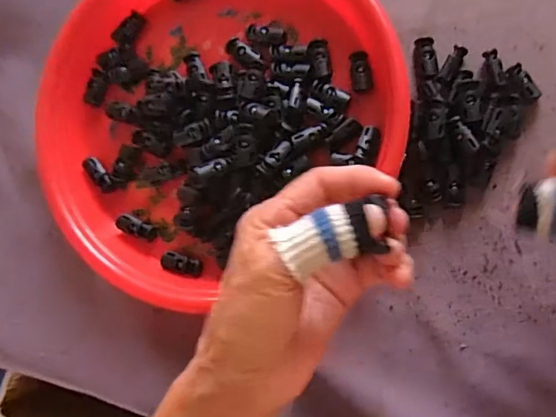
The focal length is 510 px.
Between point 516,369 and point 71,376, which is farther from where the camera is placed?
point 71,376

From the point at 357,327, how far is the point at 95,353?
200mm

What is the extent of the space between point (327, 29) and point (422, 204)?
141 mm

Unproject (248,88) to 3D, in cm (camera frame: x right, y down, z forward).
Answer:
(-1.7, -8.1, 35.3)

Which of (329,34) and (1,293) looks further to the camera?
(1,293)

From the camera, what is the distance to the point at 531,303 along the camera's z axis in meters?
0.303

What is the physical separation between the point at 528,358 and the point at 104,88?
35.4cm

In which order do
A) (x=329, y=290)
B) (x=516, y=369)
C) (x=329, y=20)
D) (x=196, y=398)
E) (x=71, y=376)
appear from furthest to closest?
(x=71, y=376) → (x=329, y=20) → (x=516, y=369) → (x=329, y=290) → (x=196, y=398)

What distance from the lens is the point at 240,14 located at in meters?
0.382

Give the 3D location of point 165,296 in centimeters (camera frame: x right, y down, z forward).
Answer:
(-7.3, 6.0, 36.5)

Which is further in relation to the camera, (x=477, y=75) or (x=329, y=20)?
(x=329, y=20)

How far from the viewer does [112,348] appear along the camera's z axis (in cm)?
40.3

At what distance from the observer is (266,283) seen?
21.7cm

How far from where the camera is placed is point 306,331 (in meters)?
0.250

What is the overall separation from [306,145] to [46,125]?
7.52 inches

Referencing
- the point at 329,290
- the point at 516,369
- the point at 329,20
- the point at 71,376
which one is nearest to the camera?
the point at 329,290

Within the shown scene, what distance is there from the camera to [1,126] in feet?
1.448

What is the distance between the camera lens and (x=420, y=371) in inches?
12.53

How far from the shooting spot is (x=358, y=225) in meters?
0.218

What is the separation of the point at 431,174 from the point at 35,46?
0.328m

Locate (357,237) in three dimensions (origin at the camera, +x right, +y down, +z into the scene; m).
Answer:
(0.035, 0.012, 0.215)

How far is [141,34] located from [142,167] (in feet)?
0.326

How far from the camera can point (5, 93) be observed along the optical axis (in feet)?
1.453
